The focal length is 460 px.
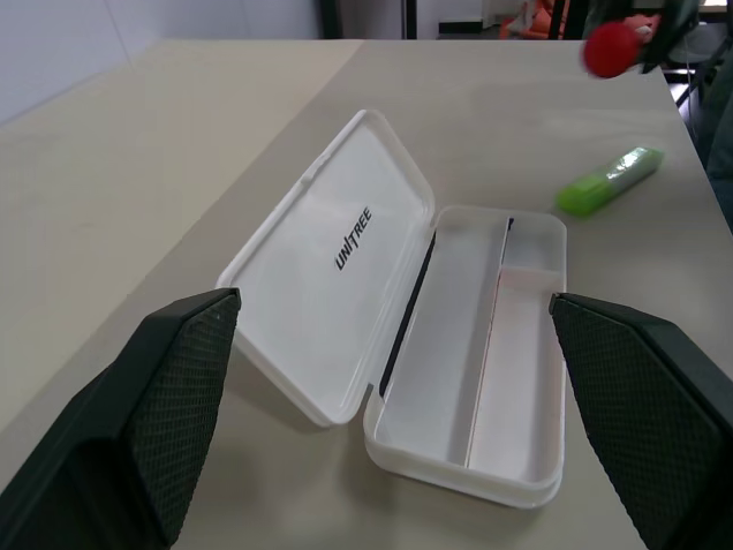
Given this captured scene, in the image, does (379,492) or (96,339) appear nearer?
(379,492)

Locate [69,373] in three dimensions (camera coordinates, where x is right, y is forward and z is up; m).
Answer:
(-0.178, 0.269, -0.059)

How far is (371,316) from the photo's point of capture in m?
0.250

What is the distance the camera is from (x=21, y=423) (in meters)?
0.245

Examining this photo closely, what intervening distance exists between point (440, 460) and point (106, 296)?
0.257 meters

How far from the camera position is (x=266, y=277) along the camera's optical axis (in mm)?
197

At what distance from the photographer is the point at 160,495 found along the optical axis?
0.209ft

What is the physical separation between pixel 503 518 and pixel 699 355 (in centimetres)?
14.4

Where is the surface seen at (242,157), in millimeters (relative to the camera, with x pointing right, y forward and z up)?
(-126, 463, 120)

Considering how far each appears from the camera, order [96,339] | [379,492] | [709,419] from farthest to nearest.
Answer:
[96,339] > [379,492] > [709,419]

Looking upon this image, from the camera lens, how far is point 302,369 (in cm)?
20.2

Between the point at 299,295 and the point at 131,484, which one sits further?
the point at 299,295

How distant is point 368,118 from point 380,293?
11.1 centimetres

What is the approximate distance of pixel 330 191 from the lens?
0.806 feet

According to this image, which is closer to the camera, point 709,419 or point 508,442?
point 709,419

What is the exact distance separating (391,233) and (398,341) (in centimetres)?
7.3

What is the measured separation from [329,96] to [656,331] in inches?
21.87

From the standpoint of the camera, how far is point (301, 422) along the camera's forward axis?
0.225m

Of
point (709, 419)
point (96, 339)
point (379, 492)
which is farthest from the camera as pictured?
point (96, 339)

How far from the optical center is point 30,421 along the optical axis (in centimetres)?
24.5

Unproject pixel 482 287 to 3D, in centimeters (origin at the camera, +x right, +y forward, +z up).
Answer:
(7.1, 28.2, -0.8)

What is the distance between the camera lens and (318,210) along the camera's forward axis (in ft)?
0.770
